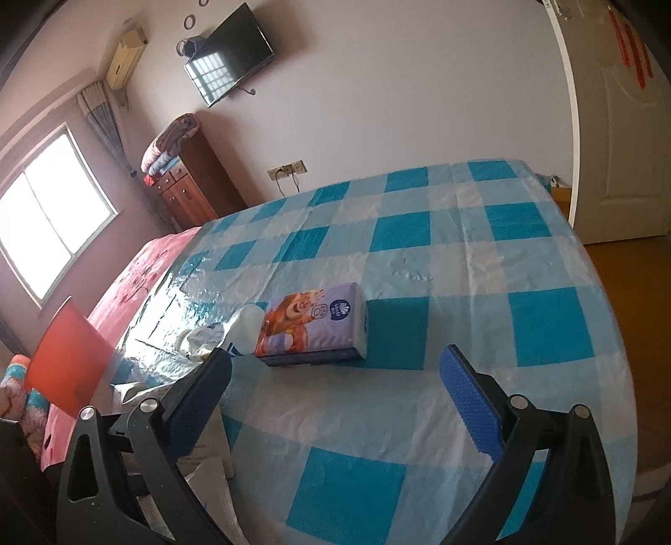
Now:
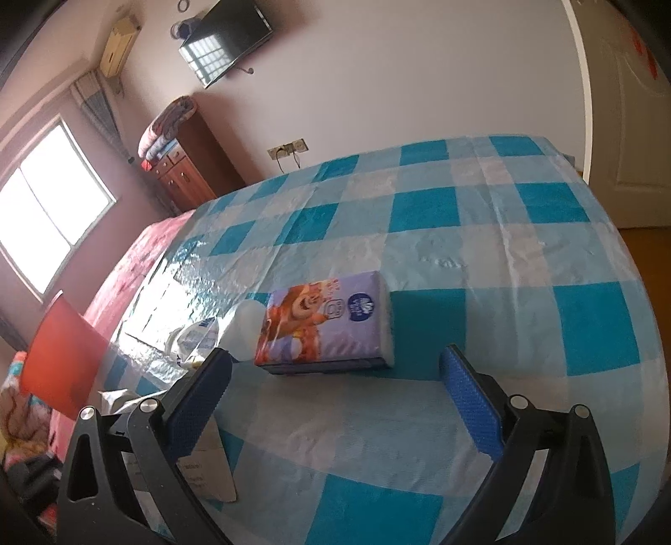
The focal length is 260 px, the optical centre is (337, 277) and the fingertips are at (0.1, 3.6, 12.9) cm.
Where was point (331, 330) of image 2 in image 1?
[316, 327]
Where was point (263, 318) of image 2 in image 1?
[263, 320]
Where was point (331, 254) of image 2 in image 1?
[321, 270]
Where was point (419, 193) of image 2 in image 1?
[398, 217]
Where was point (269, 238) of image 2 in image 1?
[268, 256]
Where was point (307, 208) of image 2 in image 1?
[302, 230]
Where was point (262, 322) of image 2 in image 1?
[262, 322]
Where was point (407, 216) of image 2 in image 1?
[386, 238]
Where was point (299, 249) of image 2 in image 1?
[294, 266]
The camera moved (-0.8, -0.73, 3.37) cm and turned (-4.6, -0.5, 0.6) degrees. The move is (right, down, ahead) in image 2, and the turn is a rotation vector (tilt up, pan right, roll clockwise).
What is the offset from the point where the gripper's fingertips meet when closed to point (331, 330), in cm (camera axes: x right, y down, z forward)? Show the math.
Same point in image 1: (316, 327)
Lens distortion: small
With the camera's turn undone = (316, 327) rotated by (4.6, 0.5, -0.6) degrees = (319, 306)
Shift in y = 306 - 330 = -24 px
Pixels from centre = 306 - 277 = 29 px
Depth = (focal length * move down - pixels from centre * move ahead) / shift = (260 * (-0.73) - 29 * 3.37) / (-24) = (-189.8 - 97.73) / (-24) = -287.53 / (-24) = 12.0 cm
Right of the camera = (x - centre x) * depth / focal length = (331 - 337) * 12.0 / 260 = -0.3 cm
Down from the camera = (y - centre y) * depth / focal length = (330 - 277) * 12.0 / 260 = 2.4 cm
Offset = (right, down, depth) - fingertips = (-0.3, 2.4, 12.0) - (0.1, 3.6, 12.9) = (-0.4, -1.2, -0.9) cm
Between the fingers? maybe
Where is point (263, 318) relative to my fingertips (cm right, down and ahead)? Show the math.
Same point in image 1: (263, 320)
Lens distortion: small
With the camera's turn undone = (263, 320) rotated by (4.6, 0.5, -0.6) degrees = (267, 299)
Shift in y = 299 - 318 = -19 px
Pixels from centre = 299 - 277 = 22 px
Depth = (focal length * move down - pixels from centre * move ahead) / shift = (260 * (-0.73) - 22 * 3.37) / (-19) = (-189.8 - 74.14) / (-19) = -263.94 / (-19) = 13.9 cm
Right of the camera: about -4.1 cm
Down from the camera: about 2.3 cm
Offset = (right, down, depth) - fingertips = (-4.1, 2.3, 13.9) - (0.1, 3.6, 12.9) = (-4.2, -1.3, 1.0) cm
Between the fingers? maybe
